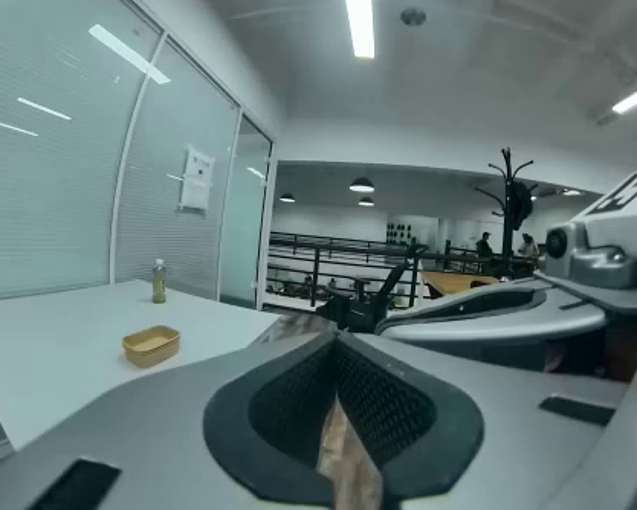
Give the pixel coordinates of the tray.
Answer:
[151, 344]

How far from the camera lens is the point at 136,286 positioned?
1163 mm

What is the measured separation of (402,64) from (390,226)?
2.70 metres

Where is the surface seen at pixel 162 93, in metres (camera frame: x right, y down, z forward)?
(-1.068, -1.042, 1.157)

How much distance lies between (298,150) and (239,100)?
1.17 meters

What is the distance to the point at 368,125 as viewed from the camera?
2692 millimetres

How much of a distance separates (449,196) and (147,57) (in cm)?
455.7

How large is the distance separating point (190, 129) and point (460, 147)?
2957 mm

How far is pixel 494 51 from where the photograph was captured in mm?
1697

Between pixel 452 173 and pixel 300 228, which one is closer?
pixel 452 173

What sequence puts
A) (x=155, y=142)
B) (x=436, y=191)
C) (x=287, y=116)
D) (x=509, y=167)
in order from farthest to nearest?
(x=436, y=191) → (x=287, y=116) → (x=155, y=142) → (x=509, y=167)

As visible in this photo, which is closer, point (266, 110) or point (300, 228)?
point (266, 110)

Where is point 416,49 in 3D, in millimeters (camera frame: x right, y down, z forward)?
(1192, -2493, 2018)

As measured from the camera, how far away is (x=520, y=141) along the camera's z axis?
2155mm

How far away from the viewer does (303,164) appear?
3.04 m

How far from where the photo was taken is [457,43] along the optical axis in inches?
69.59

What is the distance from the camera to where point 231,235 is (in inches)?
94.53

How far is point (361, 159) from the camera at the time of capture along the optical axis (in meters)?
2.74
